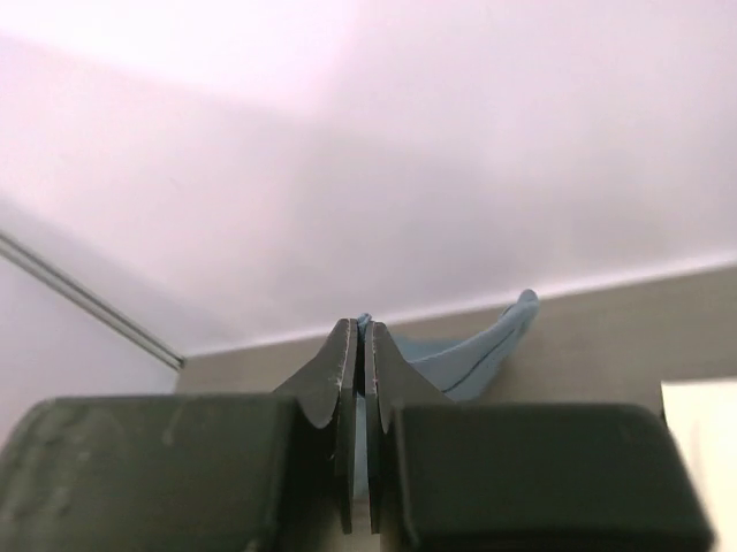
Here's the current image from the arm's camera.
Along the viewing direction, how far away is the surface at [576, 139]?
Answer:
0.502 m
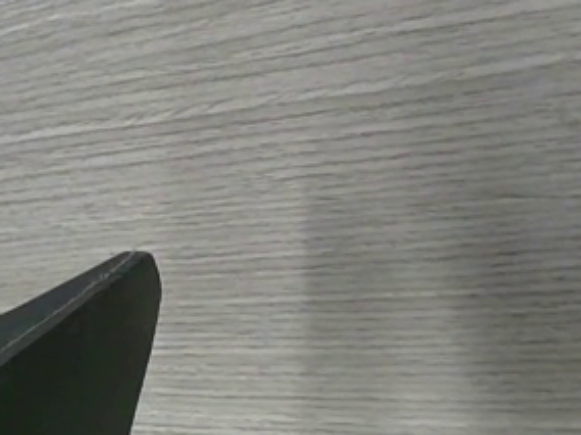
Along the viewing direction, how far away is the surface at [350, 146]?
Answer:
0.205 m
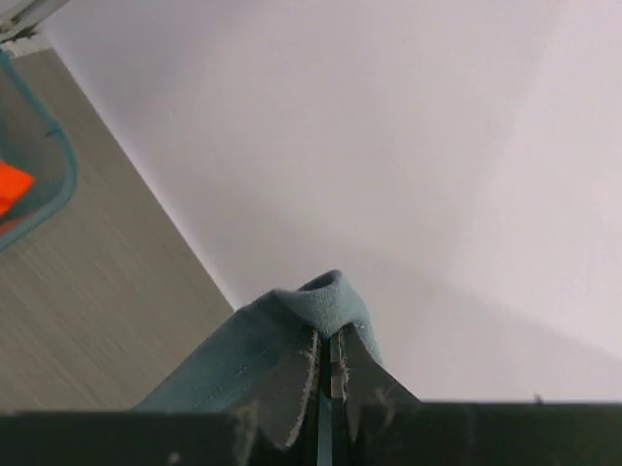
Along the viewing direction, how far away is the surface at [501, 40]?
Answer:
0.614 m
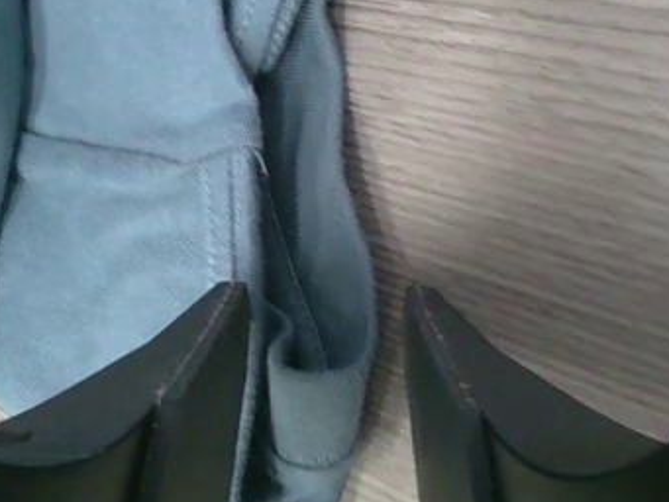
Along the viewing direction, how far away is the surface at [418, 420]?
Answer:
0.125 m
